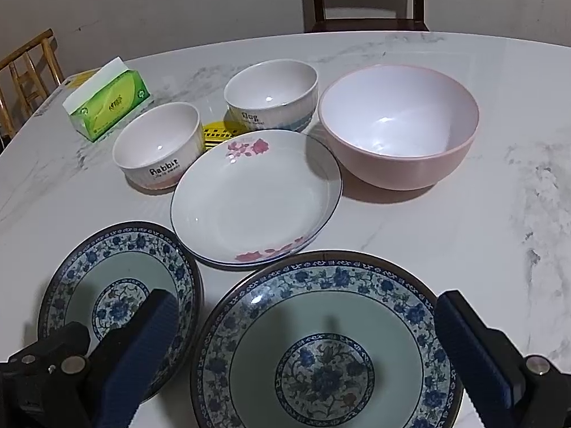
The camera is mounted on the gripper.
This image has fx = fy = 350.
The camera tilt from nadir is 39°.
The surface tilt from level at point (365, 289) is 22°.
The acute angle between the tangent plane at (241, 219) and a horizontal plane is 3°.
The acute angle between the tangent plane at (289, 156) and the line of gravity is 56°.
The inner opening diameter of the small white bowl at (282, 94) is 0.11 m.
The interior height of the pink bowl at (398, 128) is 0.08 m.
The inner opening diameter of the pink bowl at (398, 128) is 0.14 m.
